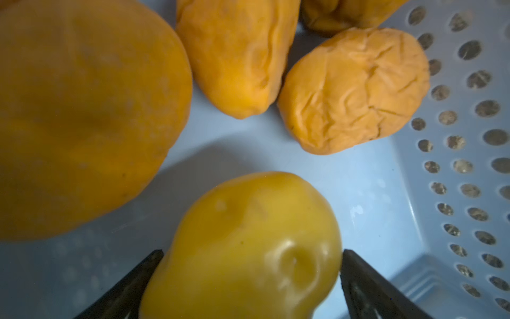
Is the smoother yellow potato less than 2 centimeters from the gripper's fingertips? nope
